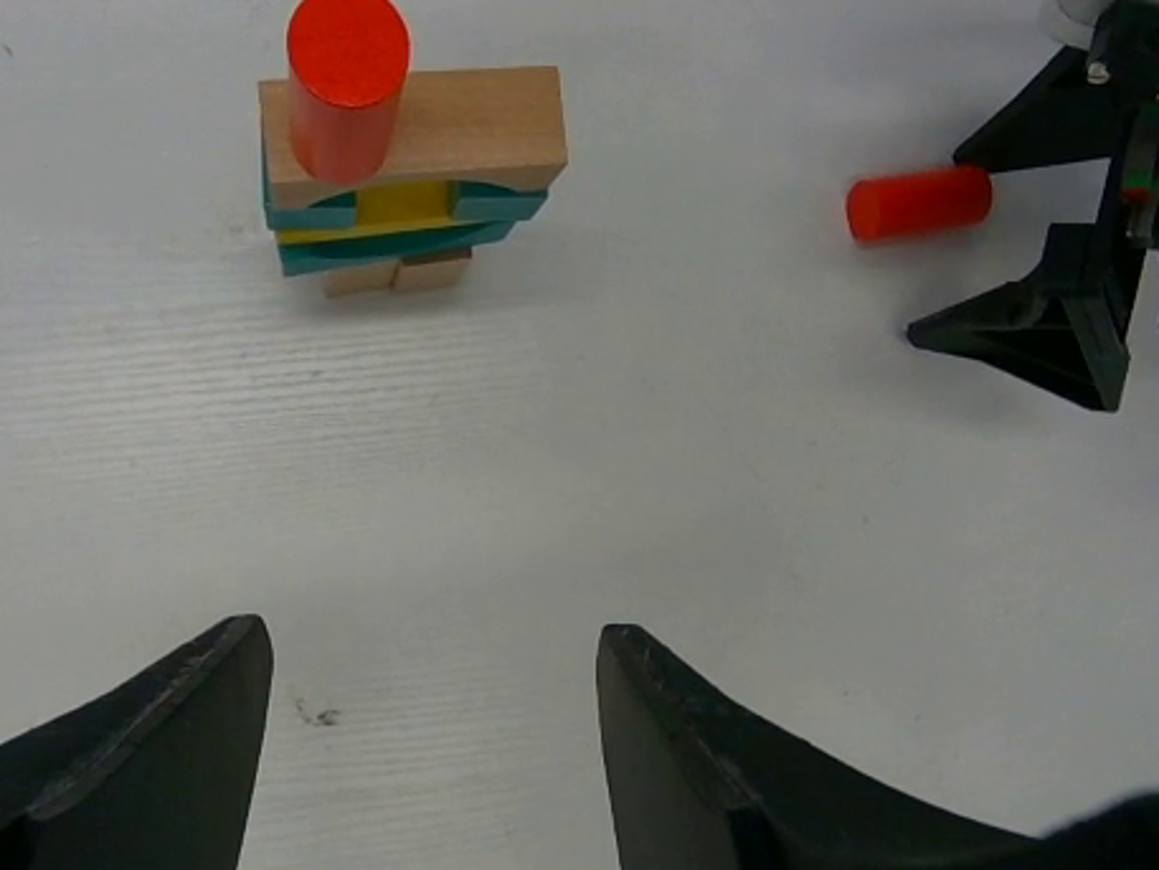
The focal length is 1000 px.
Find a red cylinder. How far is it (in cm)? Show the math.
Pixel: (346, 31)
Edges: (290, 84), (401, 84)
Apparent span = 401 - 290 = 111 px
Physical span: about 2.1 cm
Depth = focal length * physical span / apparent span = 1000 * 2.1 / 111 = 18.9 cm
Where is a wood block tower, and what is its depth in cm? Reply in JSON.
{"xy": [396, 168], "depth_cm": 24.0}
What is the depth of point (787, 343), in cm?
40.1
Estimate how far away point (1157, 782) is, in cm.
43.3
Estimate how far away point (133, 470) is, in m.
0.364
